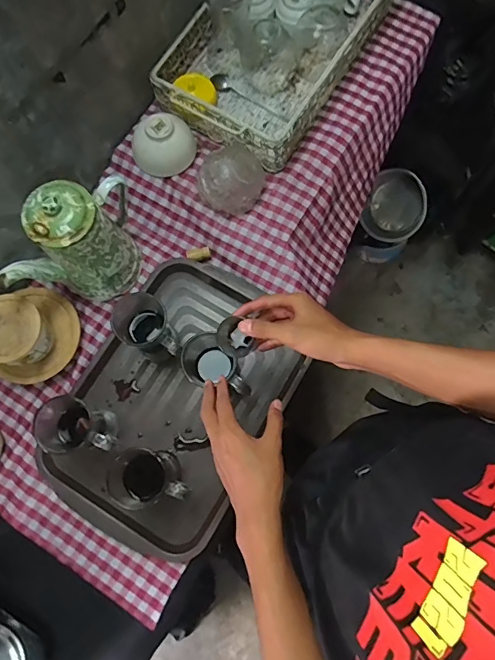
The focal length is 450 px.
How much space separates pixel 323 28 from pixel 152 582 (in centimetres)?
91.2

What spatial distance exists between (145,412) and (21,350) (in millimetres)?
208

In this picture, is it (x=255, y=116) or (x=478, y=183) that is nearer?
(x=255, y=116)

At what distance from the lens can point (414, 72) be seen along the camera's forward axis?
0.846 m

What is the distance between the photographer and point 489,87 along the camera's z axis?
927 mm

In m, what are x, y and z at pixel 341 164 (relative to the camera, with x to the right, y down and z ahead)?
(0.164, -0.289, 0.785)

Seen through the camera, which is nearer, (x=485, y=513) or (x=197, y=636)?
(x=485, y=513)

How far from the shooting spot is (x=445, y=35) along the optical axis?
909mm

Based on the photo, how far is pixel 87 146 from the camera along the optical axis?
2.432 ft

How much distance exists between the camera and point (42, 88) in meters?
0.590

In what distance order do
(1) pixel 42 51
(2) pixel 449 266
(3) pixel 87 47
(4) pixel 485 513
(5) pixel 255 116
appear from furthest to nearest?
(2) pixel 449 266 → (5) pixel 255 116 → (3) pixel 87 47 → (1) pixel 42 51 → (4) pixel 485 513

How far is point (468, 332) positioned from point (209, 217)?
3.666 ft

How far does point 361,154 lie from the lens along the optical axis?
82.0cm

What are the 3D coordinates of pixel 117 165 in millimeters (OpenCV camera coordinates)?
(-231, -292, 797)

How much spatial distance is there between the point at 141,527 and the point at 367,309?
1109 mm

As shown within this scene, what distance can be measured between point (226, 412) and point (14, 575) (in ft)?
1.499

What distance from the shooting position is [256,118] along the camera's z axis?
2.630 ft

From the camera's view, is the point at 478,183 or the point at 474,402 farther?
the point at 478,183

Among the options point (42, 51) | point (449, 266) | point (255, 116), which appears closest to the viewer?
point (42, 51)

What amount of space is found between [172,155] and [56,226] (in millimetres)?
264

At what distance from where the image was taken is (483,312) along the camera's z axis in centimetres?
151.4

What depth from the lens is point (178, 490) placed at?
599 millimetres

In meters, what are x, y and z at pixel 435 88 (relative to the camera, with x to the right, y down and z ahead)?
(0.419, -0.537, 1.004)
